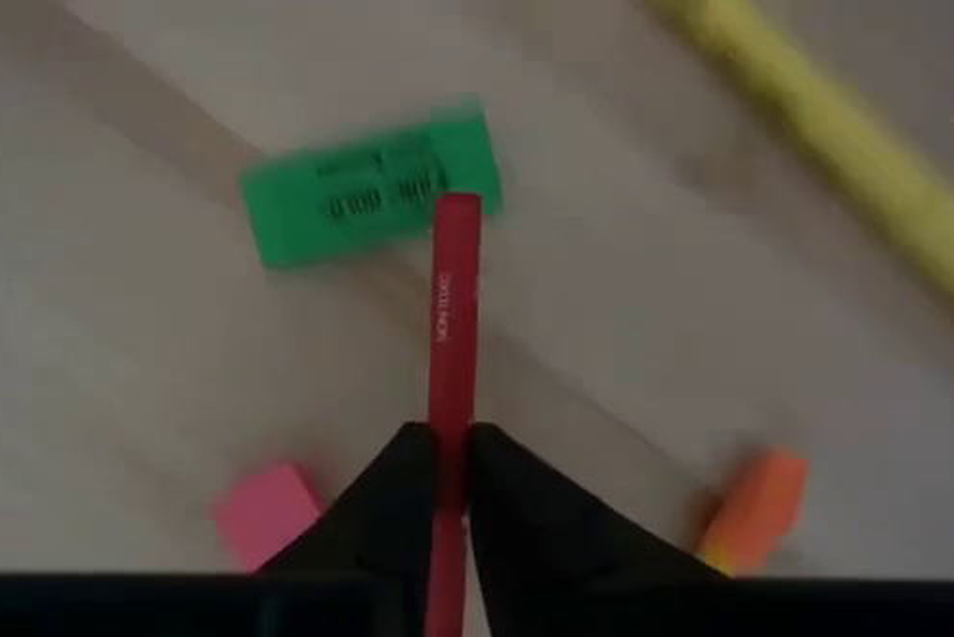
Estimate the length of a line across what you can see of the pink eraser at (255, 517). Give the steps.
Real span ≈ 2.1 cm
Opposite edges: (226, 541), (310, 475)
Span in the image = √((310 − 226)² + (541 − 475)²) = 107 px
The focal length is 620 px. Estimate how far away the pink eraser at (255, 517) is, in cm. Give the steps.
Distance from the camera = focal length × real span ÷ span in the image = 620 × 2.1 ÷ 107 = 12.2 cm
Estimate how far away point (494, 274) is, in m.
0.125
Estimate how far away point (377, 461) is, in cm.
8.7
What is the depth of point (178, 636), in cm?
3.5
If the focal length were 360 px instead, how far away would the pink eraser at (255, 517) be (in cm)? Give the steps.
Distance from the camera = focal length × real span ÷ span in the image = 360 × 2.1 ÷ 107 = 7.1 cm
